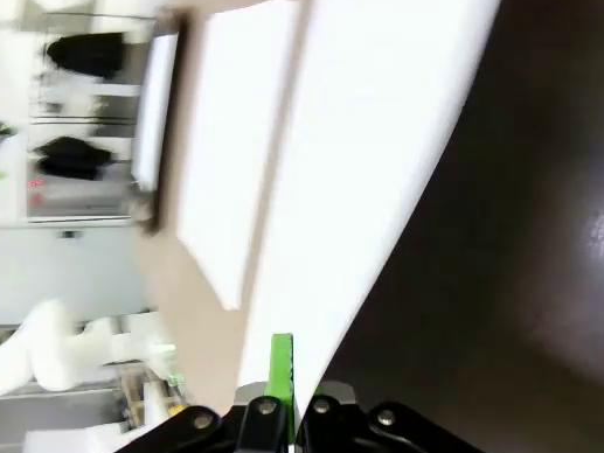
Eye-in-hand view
Estimate the real-world distance between the spot at pixel (25, 93) and the spot at pixel (29, 201). Tell me briefly.
The distance is about 1.25 metres.
Find how much deeper the spot at pixel (25, 93) is than the spot at pixel (77, 434) in this image. Tell me briefly.
The spot at pixel (25, 93) is 2.36 metres farther back.
Do you think the spot at pixel (375, 345) or the spot at pixel (60, 399) is closer to the camera? Tell me briefly.
The spot at pixel (375, 345) is closest.
Can you tell me which is farther away, the spot at pixel (158, 138) or the spot at pixel (29, 201)? Tell me briefly.
It's the spot at pixel (29, 201).
Quick one: depth of the spot at pixel (117, 395)? Tell me briefly.
It's 3.72 metres away.
